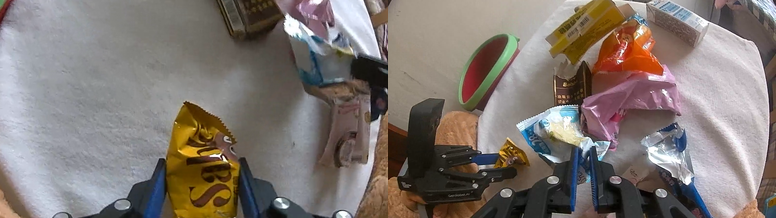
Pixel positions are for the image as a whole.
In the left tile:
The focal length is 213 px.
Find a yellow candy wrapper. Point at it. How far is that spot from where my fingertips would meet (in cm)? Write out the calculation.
Where the fingertips would meet: pixel (203, 166), depth ≈ 13.1 cm
Yellow candy wrapper: pixel (203, 170), depth ≈ 10.0 cm
Ahead = object depth - fingertip depth = 10.0 - 13.1 = -3.1 cm
Right of the fingertips ≈ 0.0 cm
Down from the fingertips ≈ -0.6 cm
Straight-line distance = sqrt(ahead^2 + right^2 + down^2) = sqrt((-3.1)^2 + 0.0^2 + (-0.6)^2) = 3.2 cm
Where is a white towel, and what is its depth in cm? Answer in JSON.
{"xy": [108, 49], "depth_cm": 12.7}
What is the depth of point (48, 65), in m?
0.11
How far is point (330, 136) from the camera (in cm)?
17.8
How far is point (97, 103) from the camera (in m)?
0.12
